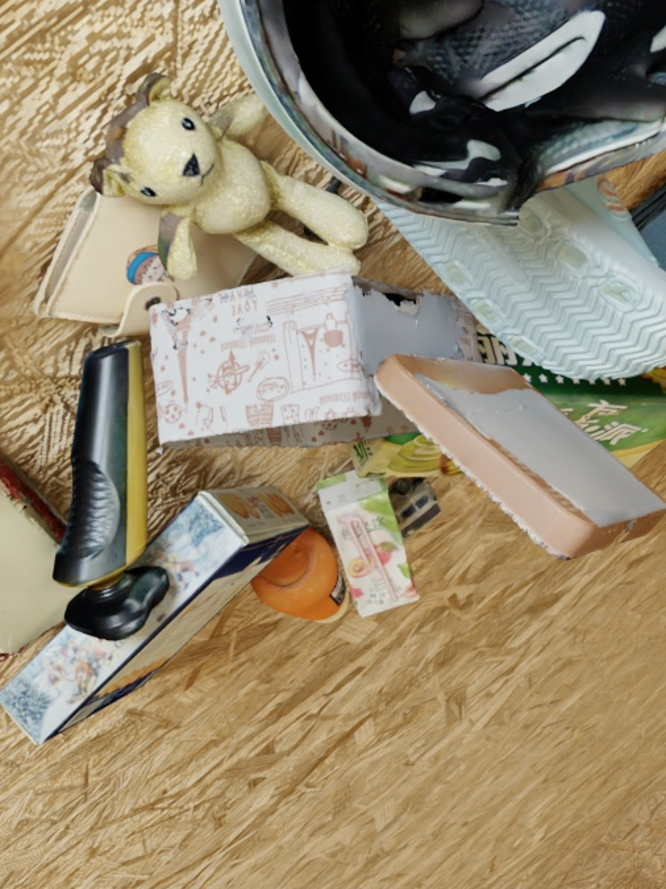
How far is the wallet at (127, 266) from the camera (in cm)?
65.6
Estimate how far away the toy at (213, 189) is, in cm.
61.9
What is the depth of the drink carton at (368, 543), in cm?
94.0
